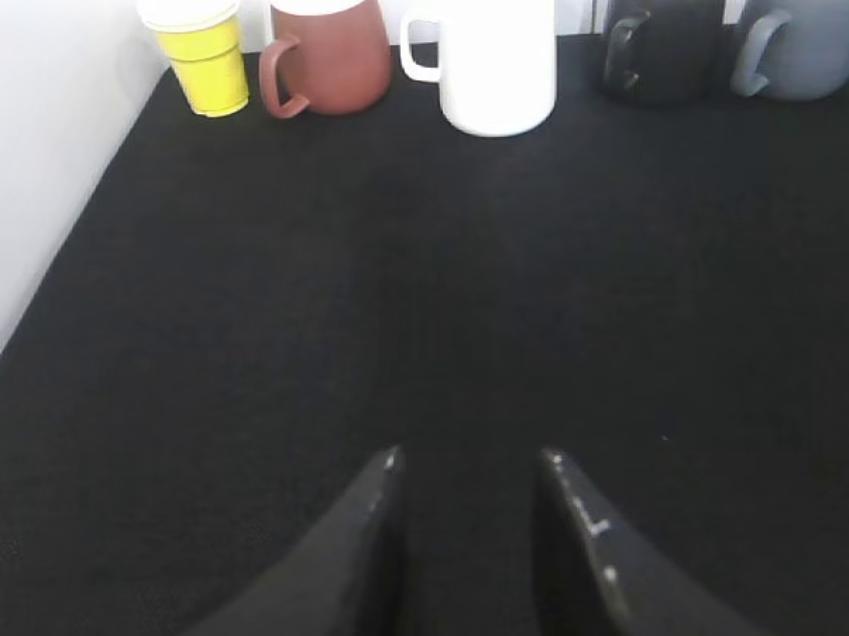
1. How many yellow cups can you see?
Just one
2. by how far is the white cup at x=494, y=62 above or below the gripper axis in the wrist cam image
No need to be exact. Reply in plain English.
In the gripper's frame, the white cup at x=494, y=62 sits relative to its pointing line, up or down, at 7cm up.
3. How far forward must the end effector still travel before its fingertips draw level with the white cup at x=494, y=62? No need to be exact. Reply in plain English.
The along-axis distance from the fingertips to the white cup at x=494, y=62 works out to 42cm.
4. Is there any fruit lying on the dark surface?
No, there isn't
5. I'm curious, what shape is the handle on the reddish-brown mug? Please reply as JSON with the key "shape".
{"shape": "curved loop"}
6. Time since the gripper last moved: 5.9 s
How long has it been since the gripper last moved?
It has been 5.9 s since the gripper last moved.
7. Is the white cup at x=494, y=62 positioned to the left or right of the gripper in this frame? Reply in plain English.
To center on the white cup at x=494, y=62, the arm must translate right.
